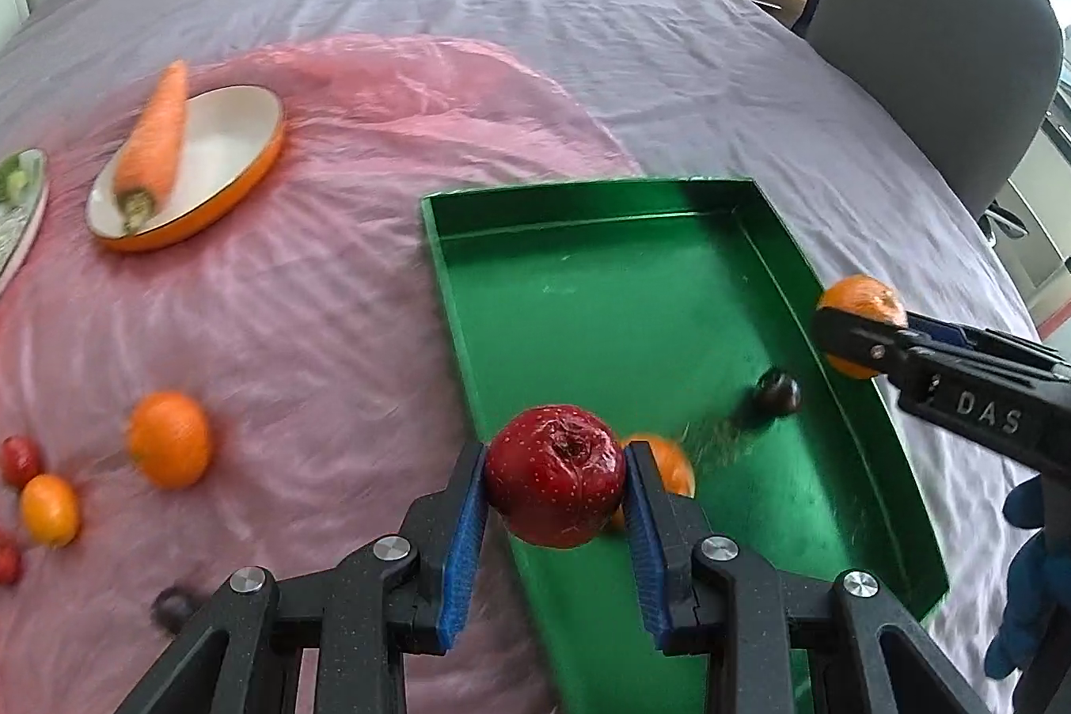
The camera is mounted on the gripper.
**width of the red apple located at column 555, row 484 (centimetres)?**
3.1

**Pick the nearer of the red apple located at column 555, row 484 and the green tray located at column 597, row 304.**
red apple

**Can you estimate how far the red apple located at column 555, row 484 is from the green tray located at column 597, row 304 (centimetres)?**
17.1

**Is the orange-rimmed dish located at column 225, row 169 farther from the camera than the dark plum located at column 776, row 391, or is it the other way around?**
orange-rimmed dish

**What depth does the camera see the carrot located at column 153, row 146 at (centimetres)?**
22.3

